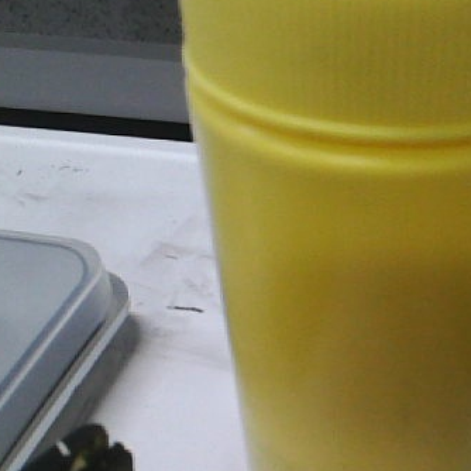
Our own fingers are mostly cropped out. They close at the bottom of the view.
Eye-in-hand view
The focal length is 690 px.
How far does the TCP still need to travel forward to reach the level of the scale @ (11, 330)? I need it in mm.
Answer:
95 millimetres
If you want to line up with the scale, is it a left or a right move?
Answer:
left
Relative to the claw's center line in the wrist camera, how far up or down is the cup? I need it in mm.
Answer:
up 60 millimetres
